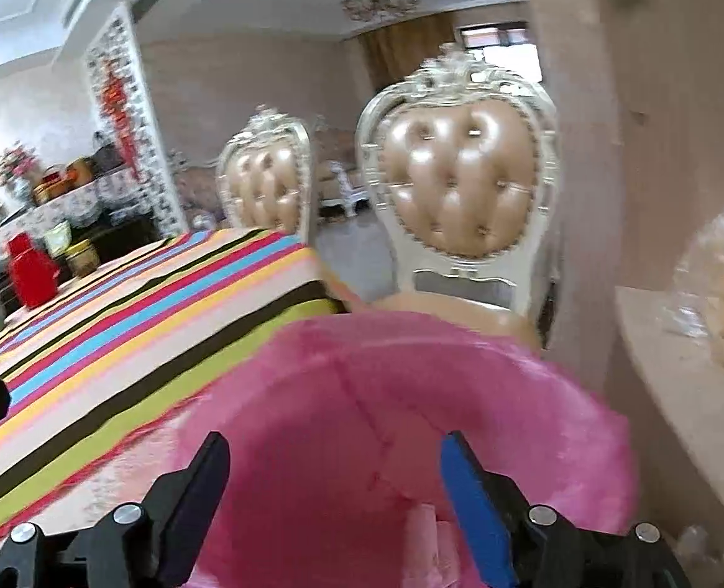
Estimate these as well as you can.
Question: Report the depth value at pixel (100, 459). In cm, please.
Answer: Depth: 22.2 cm.

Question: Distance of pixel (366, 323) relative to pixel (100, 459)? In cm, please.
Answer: Best guess: 23.1 cm.

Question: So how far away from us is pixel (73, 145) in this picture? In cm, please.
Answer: 234.6 cm from the camera.

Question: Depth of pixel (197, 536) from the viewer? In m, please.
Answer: Approximately 0.071 m.

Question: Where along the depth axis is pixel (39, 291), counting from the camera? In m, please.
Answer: It's about 0.839 m away.

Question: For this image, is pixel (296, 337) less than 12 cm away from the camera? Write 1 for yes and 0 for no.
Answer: 0

